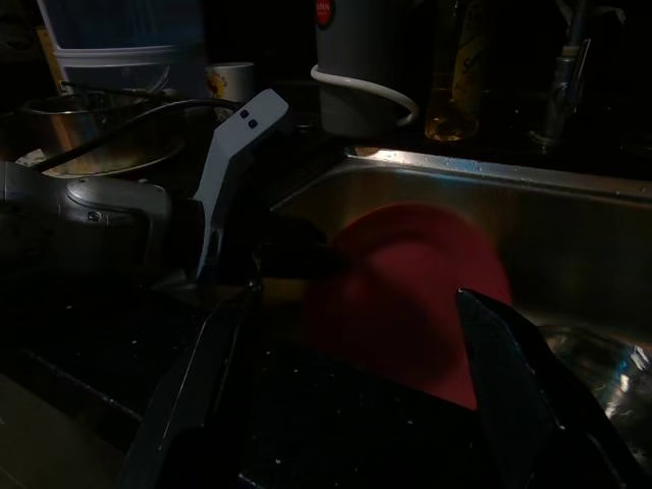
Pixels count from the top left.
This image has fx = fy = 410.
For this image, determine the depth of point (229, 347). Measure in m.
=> About 0.080m.
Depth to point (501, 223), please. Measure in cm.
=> About 48.1cm.
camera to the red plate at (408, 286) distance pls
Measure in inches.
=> About 13.9in.
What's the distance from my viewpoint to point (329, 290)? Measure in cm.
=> About 34.6cm.
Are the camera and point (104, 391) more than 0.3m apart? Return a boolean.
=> False
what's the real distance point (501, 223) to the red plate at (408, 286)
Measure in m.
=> About 0.196m.
